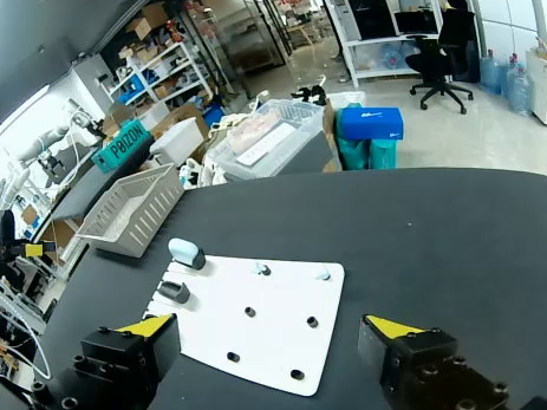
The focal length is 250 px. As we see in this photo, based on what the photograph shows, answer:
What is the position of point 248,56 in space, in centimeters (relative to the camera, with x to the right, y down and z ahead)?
(-54.1, -339.4, 491.0)

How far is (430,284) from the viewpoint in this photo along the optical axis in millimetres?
227

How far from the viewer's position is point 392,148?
1148 mm

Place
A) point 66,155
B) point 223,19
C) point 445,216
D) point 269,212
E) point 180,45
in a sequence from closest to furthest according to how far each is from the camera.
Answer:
point 445,216 → point 269,212 → point 180,45 → point 66,155 → point 223,19

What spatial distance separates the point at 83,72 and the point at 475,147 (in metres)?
5.908

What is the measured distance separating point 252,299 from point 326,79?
11.854ft

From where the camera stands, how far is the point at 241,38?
4710 mm

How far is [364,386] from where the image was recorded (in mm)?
180

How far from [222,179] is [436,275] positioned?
0.848 meters

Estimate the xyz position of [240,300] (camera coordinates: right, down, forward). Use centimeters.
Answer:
(-4.3, 12.3, 30.2)

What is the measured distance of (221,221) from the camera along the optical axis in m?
0.454

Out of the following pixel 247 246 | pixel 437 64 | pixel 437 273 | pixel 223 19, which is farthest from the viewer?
pixel 223 19

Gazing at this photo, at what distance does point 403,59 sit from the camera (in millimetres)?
2255

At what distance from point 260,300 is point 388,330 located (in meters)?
0.233

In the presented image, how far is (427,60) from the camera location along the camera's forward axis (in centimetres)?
170.4

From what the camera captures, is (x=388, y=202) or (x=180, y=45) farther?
(x=180, y=45)

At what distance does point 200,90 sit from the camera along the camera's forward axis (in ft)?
11.148

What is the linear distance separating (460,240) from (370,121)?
3.432 ft

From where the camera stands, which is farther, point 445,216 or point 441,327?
point 445,216

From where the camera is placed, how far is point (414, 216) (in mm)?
299

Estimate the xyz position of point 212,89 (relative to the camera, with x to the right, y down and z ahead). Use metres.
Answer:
(-0.886, -1.719, 3.309)

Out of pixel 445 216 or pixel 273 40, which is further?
pixel 273 40

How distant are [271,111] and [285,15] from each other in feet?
16.509
